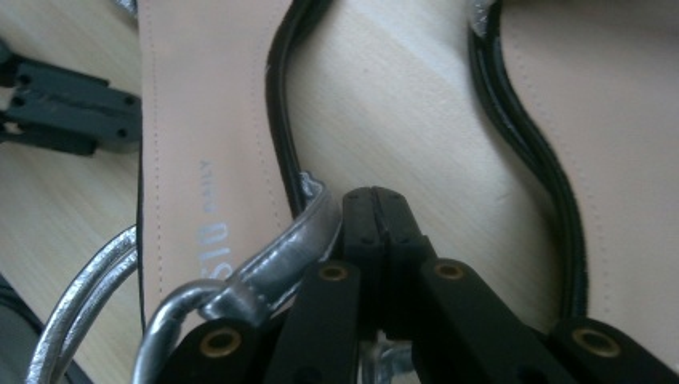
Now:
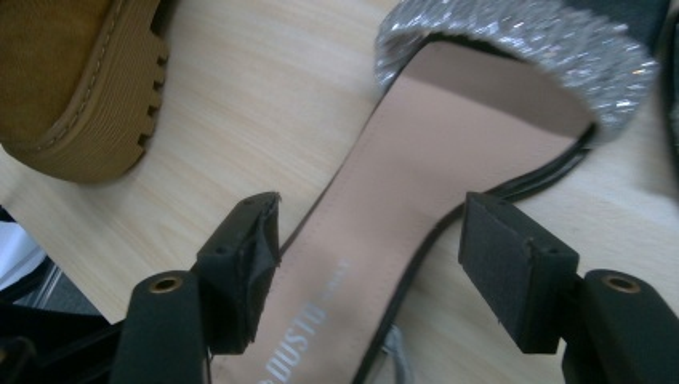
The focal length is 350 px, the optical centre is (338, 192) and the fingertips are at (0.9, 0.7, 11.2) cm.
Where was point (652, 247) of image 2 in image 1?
[427, 98]
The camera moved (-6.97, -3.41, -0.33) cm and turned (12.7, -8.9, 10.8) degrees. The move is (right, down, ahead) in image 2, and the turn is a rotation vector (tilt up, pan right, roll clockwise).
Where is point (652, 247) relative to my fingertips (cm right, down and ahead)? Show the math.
Match in image 1: (427, 98)
Lens distortion: small
Without the rotation = (427, 98) rotated by (-12.7, 8.9, -10.8) degrees = (470, 155)
Parallax in x = 470 - 652 = -182 px
Pixels from centre = 470 - 338 = 132 px
Depth = (focal length * move right - pixels from centre * move ahead) / parallax = (350 * (-6.97) - 132 * (-0.33)) / (-182) = (-2439.5 - (-43.56)) / (-182) = -2395.94 / (-182) = 13.2 cm
Right of the camera ~ 12.0 cm
Down from the camera ~ 2.1 cm
Offset = (right, down, depth) - fingertips = (12.0, 2.1, 13.2) - (0.9, 0.7, 11.2) = (11.1, 1.4, 2.0) cm
Would the fingertips close on that exact spot? no
